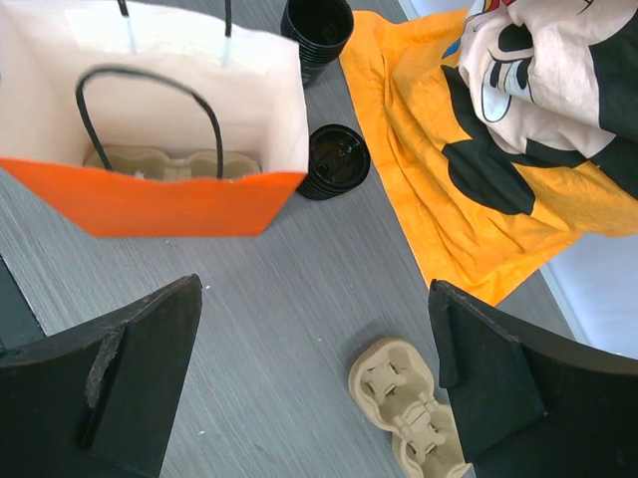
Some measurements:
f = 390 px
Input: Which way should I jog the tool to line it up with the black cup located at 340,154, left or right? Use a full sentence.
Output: To line up with the black cup located at 340,154, the gripper must shift right.
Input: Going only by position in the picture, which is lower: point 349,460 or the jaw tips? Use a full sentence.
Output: Point 349,460 is lower in the picture.
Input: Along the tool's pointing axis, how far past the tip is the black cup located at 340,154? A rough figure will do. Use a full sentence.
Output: Counting only the direction the gripper points, the black cup located at 340,154 is ahead of the jaw tips by 34 cm.
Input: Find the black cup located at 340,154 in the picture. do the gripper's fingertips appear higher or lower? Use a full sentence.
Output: In the picture, the gripper's fingertips appear lower than the black cup located at 340,154.
